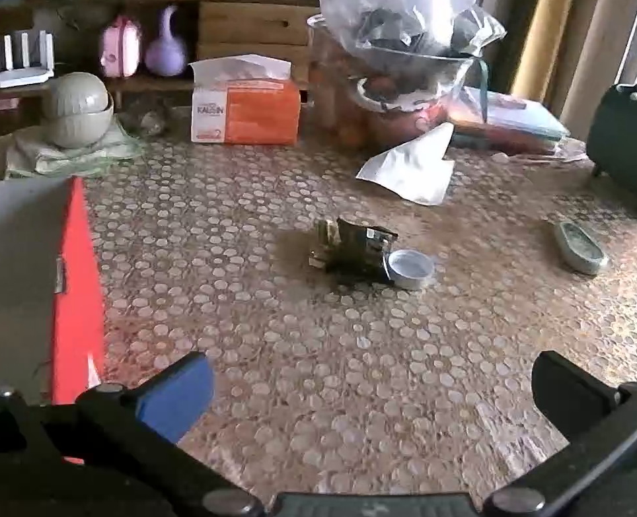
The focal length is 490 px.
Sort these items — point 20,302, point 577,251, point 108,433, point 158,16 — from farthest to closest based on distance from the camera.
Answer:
1. point 158,16
2. point 577,251
3. point 20,302
4. point 108,433

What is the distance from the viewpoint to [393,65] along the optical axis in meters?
0.56

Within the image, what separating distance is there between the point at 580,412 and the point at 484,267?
1.213 ft

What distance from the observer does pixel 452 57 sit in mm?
555

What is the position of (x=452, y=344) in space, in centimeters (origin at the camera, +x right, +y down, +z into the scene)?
(10.2, 6.8, 36.9)

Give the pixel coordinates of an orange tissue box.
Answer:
[244,109]

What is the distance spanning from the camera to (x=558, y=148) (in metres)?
0.73

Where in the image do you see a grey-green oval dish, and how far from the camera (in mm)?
(581, 247), 475 mm

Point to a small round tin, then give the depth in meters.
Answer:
(410, 269), 0.426 meters

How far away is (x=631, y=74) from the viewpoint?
1.51 meters

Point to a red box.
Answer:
(78, 287)

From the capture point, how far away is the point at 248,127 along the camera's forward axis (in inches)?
22.74

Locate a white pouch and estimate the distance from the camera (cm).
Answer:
(412, 168), 55.1 cm

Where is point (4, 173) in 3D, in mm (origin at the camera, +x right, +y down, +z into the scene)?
(-369, -93, 487)

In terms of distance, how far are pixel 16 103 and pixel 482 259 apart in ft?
6.54

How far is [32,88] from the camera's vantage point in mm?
1569

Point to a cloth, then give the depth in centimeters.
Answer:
(32, 158), 49.5 centimeters

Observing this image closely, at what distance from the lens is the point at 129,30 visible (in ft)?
4.99

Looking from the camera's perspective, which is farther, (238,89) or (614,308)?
(238,89)

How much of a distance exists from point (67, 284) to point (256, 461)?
147 mm

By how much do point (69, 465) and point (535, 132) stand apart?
2.404 ft

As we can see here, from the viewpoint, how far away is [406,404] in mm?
321

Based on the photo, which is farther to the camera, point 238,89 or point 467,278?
point 238,89
